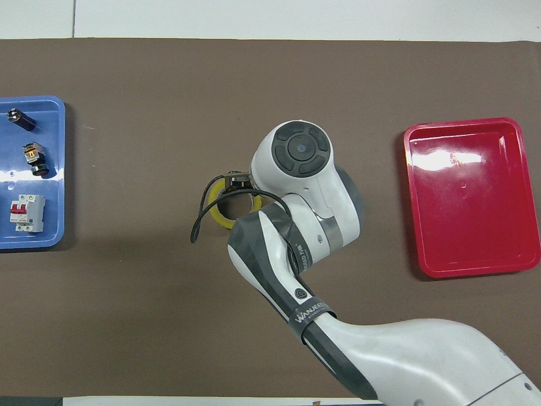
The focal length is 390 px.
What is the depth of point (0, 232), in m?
0.85
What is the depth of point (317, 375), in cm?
81.6
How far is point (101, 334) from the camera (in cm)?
82.8
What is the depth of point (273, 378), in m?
0.82
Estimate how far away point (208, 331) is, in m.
0.83
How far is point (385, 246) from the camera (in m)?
0.84
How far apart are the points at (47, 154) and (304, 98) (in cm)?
59.3
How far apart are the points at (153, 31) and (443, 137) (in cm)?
70.6
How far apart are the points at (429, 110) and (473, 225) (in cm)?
27.2
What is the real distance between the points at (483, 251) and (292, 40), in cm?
63.6
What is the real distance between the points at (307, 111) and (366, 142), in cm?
15.0
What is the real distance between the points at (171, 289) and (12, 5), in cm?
76.9
